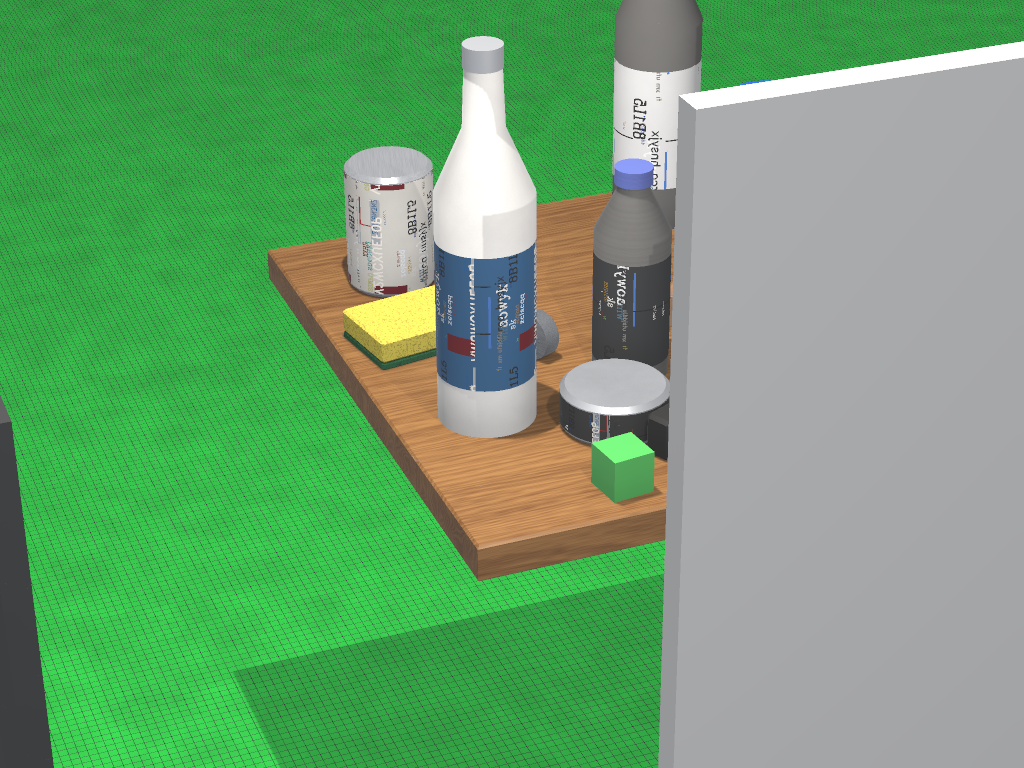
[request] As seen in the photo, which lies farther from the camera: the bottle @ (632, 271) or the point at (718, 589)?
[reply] the bottle @ (632, 271)
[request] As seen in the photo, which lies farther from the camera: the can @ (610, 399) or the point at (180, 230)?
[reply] the point at (180, 230)
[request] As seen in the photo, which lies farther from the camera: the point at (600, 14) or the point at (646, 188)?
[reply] the point at (600, 14)
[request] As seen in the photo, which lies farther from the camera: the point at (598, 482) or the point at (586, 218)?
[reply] the point at (586, 218)
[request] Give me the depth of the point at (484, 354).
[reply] approximately 1.8 m
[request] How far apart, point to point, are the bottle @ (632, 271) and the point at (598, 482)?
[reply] approximately 0.2 m
